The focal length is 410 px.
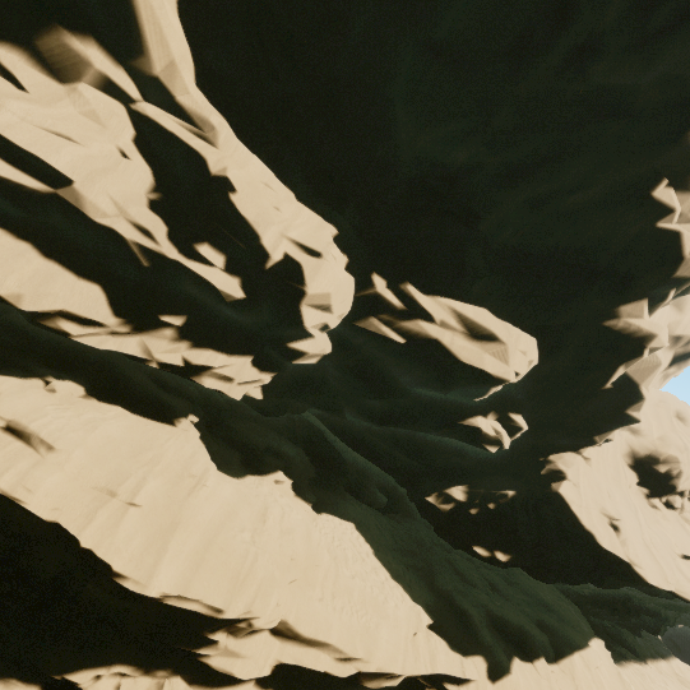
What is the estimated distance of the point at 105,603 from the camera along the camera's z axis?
10.6m

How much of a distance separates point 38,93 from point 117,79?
5.27 ft

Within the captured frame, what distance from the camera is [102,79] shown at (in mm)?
8890

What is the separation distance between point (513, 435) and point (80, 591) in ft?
53.5

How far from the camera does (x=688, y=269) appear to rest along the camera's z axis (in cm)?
1549

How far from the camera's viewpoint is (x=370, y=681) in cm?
1287

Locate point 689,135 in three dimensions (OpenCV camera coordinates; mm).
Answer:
(11806, -7185, 13727)

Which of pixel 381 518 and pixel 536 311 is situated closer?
pixel 536 311

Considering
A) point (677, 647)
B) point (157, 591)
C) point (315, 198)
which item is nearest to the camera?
point (157, 591)

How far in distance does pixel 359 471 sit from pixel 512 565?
33.1m

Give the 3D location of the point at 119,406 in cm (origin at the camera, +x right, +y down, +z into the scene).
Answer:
(-680, 183, 1240)

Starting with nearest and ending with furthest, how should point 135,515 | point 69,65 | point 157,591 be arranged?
1. point 69,65
2. point 157,591
3. point 135,515

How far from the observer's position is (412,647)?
1429cm

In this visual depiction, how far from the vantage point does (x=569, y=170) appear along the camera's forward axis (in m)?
14.8

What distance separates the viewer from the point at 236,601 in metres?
10.6

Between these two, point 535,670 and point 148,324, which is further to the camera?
point 535,670

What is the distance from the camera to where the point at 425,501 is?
20108 mm

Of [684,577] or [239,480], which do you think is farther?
[684,577]

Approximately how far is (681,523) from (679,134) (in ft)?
56.9

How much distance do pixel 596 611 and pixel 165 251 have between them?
1486 inches

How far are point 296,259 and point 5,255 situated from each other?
251 inches

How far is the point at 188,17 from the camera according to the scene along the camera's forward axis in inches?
377

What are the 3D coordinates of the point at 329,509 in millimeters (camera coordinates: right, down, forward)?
(-725, 7878, 19858)
